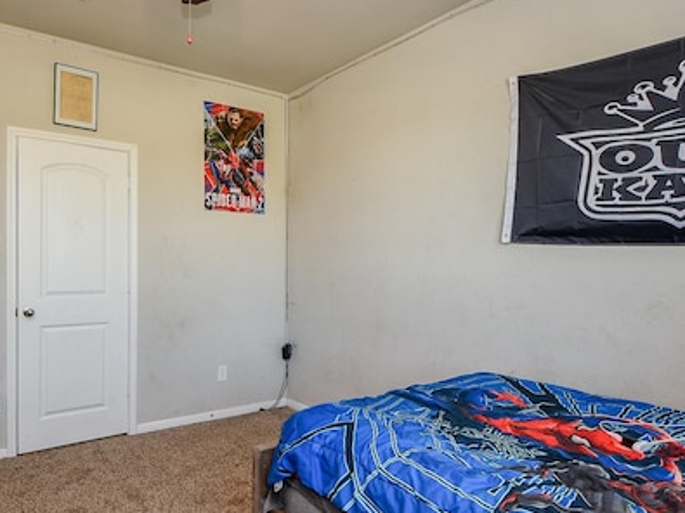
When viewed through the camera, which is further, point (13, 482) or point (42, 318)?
point (42, 318)

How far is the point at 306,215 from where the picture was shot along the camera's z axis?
13.3ft

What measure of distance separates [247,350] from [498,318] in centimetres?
204

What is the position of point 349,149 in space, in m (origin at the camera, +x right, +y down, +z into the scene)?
(0.03, -0.77, 3.68)

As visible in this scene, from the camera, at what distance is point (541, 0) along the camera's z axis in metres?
2.63

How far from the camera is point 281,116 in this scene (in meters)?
4.23

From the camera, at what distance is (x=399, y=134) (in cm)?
331

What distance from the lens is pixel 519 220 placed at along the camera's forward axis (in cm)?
266

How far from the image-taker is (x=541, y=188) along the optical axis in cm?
257

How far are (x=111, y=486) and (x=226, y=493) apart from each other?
639 mm

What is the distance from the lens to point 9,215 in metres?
2.85

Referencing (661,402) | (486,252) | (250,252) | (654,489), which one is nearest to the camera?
(654,489)

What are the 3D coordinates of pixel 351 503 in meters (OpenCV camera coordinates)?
(0.02, 0.73, 1.49)

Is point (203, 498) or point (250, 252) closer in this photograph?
point (203, 498)

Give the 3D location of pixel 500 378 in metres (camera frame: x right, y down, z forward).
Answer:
(0.71, 0.57, 2.44)

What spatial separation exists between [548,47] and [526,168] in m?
0.58

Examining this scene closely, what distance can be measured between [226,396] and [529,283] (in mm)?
2411

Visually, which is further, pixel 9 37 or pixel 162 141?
pixel 162 141

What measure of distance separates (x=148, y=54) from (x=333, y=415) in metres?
2.82

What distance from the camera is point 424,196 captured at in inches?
124

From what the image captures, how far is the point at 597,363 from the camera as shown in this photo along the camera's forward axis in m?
2.42

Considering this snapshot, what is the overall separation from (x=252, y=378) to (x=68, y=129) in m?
2.32

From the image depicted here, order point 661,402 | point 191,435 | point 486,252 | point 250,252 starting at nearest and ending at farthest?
point 661,402, point 486,252, point 191,435, point 250,252
